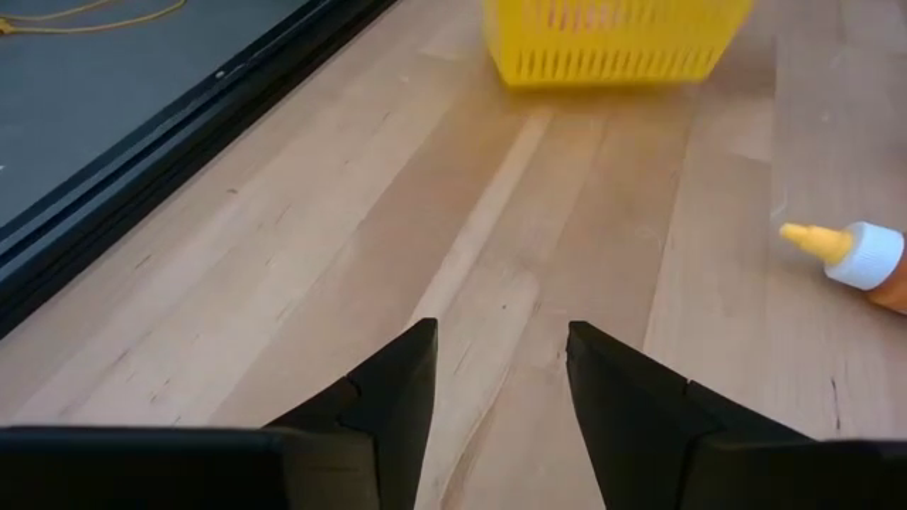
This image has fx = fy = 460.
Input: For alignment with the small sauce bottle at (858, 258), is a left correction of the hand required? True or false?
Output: False
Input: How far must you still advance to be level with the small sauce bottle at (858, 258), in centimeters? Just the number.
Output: 8.4
